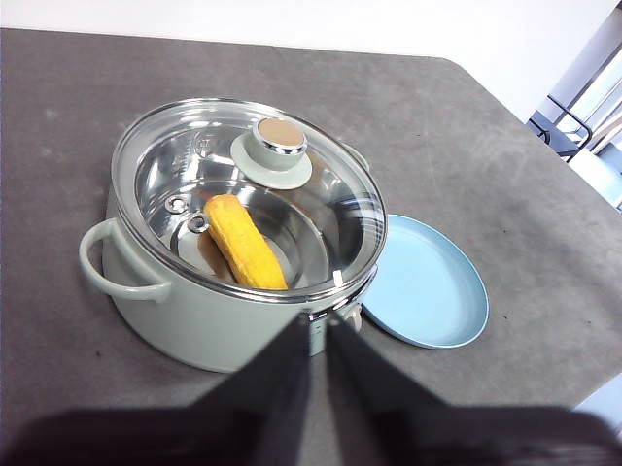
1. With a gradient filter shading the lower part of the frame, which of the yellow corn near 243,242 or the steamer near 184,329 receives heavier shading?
The steamer
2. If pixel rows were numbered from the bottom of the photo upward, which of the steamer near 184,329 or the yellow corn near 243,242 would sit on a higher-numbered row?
The yellow corn
